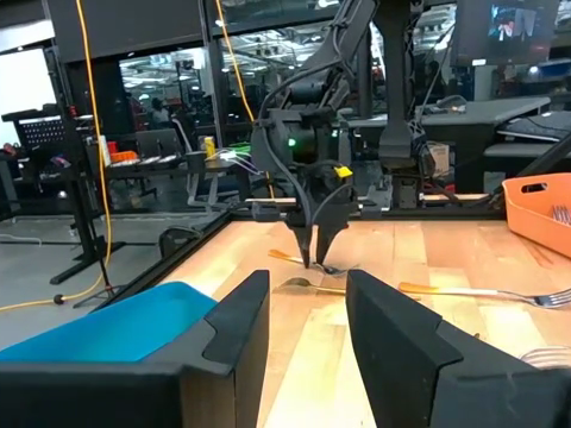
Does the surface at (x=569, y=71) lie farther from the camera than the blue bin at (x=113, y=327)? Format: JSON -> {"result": true}
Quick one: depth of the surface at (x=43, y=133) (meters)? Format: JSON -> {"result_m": 2.219}
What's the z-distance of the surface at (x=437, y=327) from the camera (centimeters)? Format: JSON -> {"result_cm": 7.2}
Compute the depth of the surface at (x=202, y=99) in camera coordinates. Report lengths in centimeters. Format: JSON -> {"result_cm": 353.8}
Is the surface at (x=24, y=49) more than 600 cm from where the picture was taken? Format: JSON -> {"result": false}
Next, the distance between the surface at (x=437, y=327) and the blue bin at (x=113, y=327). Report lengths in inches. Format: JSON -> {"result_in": 16.1}
